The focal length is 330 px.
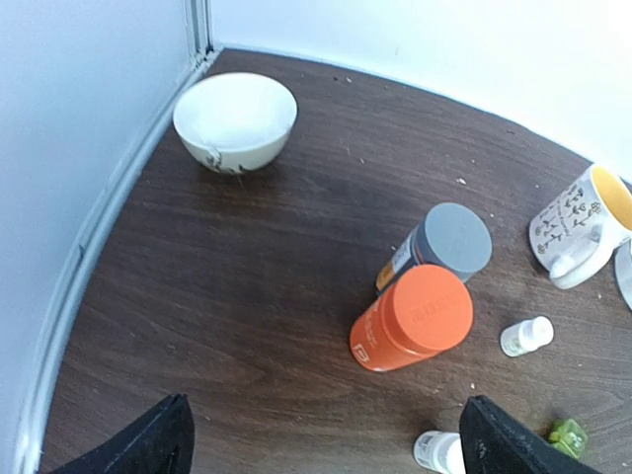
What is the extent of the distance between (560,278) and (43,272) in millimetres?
525

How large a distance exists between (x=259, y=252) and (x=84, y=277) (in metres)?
0.17

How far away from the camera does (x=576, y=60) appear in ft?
1.18

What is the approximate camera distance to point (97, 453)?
0.05 m

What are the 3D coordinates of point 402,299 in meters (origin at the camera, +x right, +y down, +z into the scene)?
(0.043, 0.029, 0.178)

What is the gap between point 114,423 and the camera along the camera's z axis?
205 mm

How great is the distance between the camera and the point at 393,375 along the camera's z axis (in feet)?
0.86

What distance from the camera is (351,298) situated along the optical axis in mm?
289

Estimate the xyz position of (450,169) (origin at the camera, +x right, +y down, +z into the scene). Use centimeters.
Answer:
(15.6, -9.6, 38.4)

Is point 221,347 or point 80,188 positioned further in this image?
point 80,188

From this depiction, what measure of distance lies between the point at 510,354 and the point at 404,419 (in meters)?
0.13

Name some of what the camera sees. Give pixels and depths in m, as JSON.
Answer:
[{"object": "grey-capped bottle", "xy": [444, 247], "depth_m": 0.199}, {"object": "white bowl", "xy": [235, 120], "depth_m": 0.333}, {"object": "orange bottle", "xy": [413, 318], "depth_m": 0.174}]

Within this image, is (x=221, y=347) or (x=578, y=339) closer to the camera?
(x=221, y=347)

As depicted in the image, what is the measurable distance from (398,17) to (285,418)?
507 mm

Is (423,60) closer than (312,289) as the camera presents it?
No

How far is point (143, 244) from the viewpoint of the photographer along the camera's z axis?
280 mm

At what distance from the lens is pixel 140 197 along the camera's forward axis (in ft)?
0.99

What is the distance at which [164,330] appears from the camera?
0.25 metres
